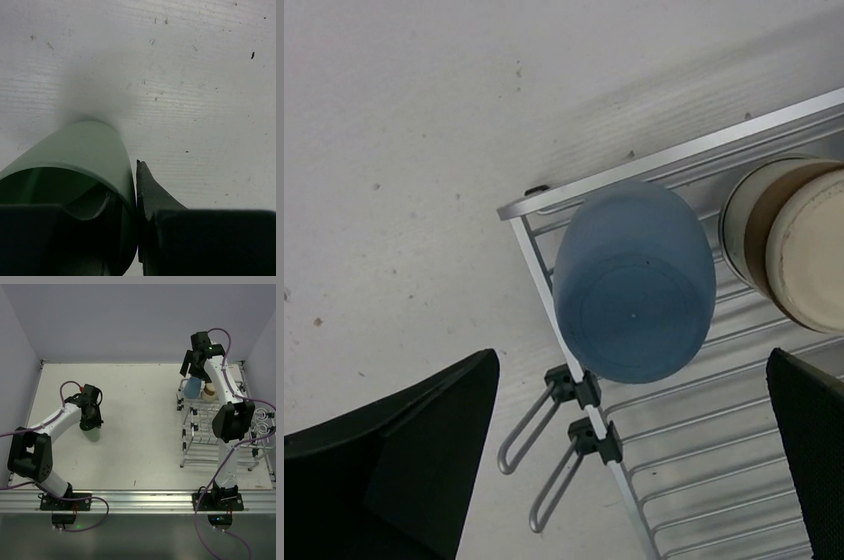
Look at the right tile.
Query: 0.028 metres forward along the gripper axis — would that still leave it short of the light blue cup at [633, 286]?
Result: no
